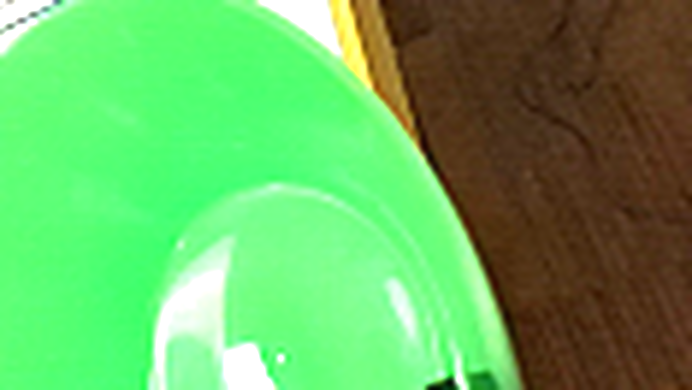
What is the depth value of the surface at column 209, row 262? 20.2cm
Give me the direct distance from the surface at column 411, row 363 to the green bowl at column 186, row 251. 9.8cm
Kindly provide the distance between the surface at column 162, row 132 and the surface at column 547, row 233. 93.5cm
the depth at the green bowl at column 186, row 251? 20.7cm
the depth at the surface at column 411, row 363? 15.7cm
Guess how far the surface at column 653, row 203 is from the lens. 93.2cm
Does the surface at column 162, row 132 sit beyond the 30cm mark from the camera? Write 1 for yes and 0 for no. 0
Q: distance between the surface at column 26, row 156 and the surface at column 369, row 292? 11.6cm
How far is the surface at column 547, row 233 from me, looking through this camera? 99.7cm
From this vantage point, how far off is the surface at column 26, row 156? 17.4cm
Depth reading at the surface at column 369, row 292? 16.8cm
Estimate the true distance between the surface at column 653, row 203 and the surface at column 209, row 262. 94.8cm
